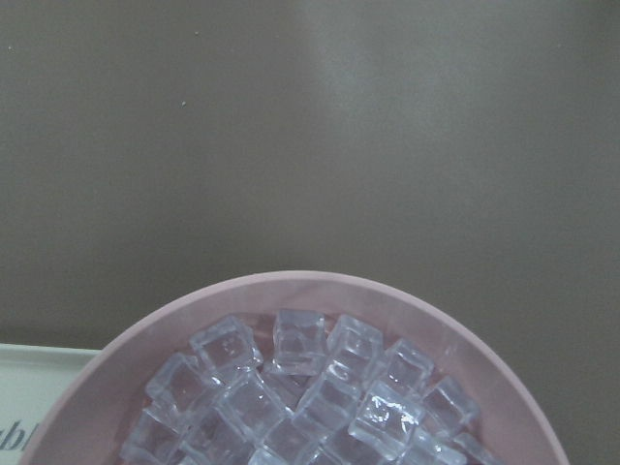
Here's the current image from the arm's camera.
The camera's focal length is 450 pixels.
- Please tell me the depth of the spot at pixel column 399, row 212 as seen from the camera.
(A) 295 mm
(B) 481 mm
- (A)
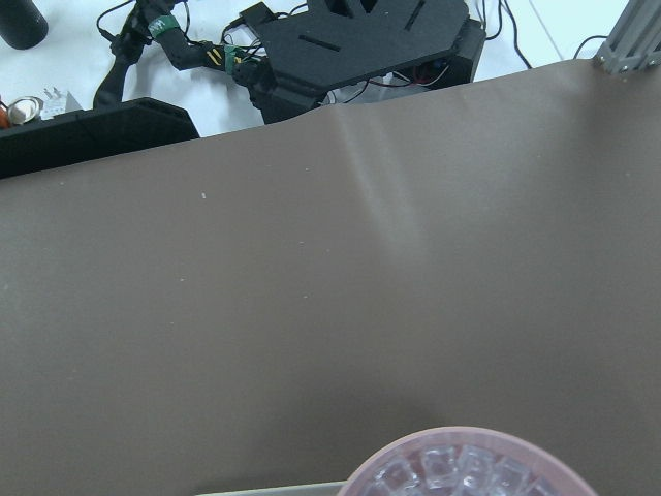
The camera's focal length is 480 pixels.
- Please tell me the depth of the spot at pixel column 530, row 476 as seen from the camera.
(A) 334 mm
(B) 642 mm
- (A)
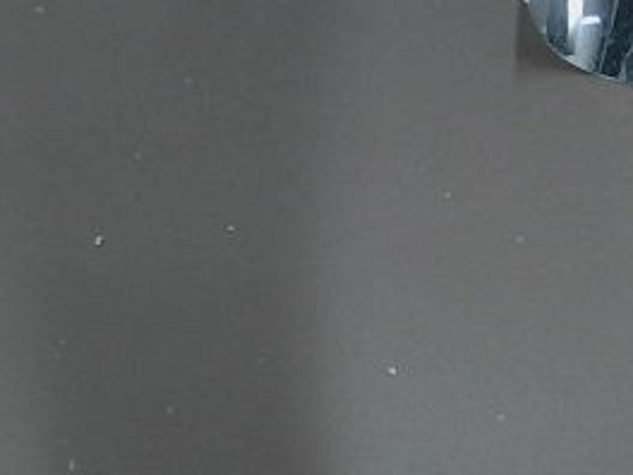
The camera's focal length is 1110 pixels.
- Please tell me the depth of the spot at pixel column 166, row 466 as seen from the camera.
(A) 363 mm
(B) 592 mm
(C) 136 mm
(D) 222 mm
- (A)
